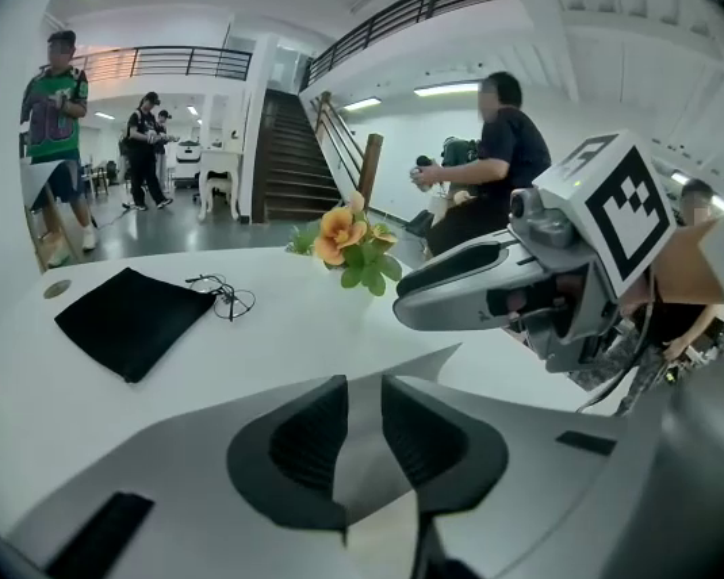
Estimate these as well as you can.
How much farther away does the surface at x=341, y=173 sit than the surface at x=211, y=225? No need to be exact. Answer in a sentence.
I'd say 131cm.
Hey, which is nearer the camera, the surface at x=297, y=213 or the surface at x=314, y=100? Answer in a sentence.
The closer one is the surface at x=297, y=213.
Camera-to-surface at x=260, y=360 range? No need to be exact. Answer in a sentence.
It's about 19cm away.
